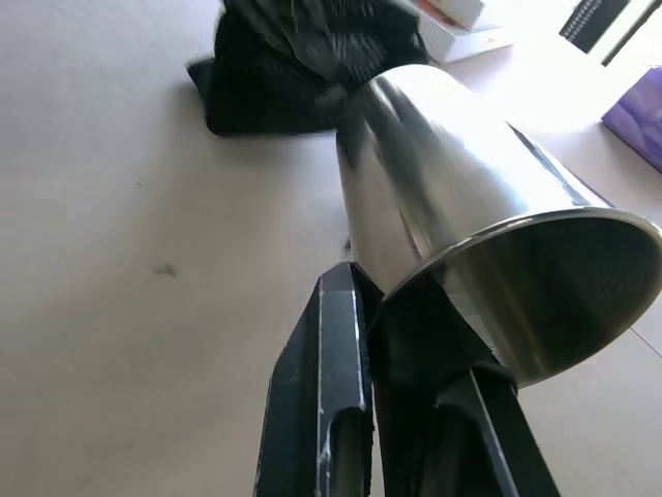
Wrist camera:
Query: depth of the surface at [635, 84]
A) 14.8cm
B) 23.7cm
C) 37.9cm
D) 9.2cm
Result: C) 37.9cm
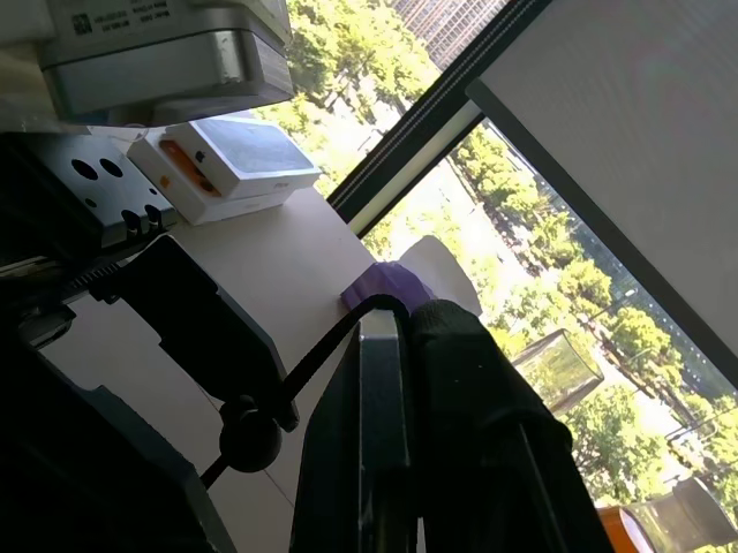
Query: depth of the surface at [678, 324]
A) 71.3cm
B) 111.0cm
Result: A) 71.3cm
